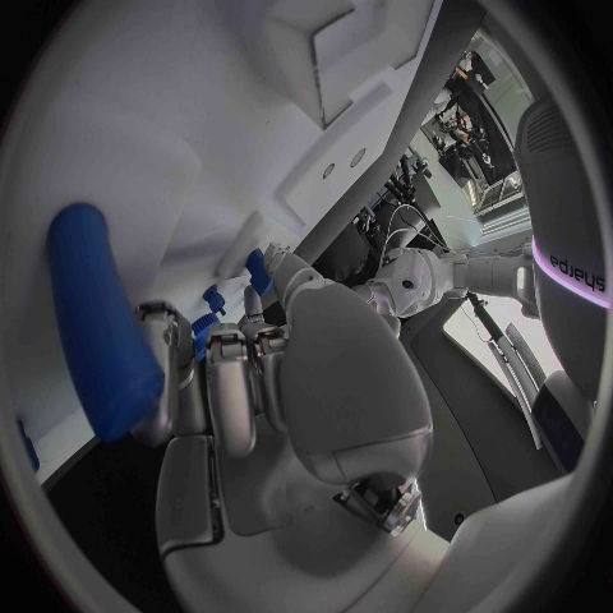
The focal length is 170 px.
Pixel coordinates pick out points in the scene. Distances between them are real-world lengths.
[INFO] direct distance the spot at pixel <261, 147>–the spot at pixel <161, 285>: 73 mm
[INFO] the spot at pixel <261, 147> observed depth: 66 mm
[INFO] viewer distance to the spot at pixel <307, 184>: 117 mm
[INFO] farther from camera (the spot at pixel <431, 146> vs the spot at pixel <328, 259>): The spot at pixel <431, 146>
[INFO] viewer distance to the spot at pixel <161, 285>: 69 mm
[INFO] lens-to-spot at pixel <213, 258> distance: 104 mm
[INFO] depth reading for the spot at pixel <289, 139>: 76 mm
